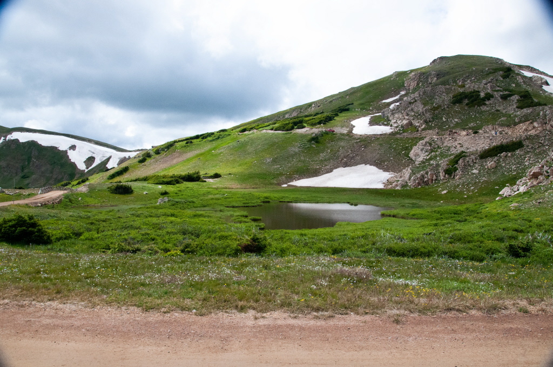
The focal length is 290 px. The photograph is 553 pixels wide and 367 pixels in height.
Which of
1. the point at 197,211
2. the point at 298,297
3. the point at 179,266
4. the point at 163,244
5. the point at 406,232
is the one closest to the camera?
the point at 298,297

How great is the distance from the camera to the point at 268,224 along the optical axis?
30.7 metres

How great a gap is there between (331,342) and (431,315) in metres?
3.29

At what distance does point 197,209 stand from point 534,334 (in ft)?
118

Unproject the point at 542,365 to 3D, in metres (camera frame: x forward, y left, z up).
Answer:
(6.02, -5.61, -3.83)

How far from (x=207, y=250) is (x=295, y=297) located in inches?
421

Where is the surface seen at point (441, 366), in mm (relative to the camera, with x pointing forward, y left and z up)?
(5996, -3464, -3849)

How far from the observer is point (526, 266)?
13.8 meters

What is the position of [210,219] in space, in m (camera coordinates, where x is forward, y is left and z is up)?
(30.56, 7.08, -3.84)

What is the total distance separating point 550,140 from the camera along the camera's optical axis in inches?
1783

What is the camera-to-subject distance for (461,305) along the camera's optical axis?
27.8ft

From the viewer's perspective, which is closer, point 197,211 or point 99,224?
point 99,224

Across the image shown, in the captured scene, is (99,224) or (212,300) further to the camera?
(99,224)

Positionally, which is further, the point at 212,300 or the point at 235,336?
the point at 212,300

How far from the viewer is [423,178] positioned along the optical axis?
54844mm

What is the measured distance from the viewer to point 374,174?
68.7m

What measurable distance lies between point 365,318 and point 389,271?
5.15 metres

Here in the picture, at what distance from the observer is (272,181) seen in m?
71.6

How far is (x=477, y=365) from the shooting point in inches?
237

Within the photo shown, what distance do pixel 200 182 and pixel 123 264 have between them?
54.5m

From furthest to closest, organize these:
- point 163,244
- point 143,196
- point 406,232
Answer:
point 143,196 → point 406,232 → point 163,244

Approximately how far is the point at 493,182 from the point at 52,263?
5258 cm

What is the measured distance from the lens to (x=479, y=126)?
7994cm
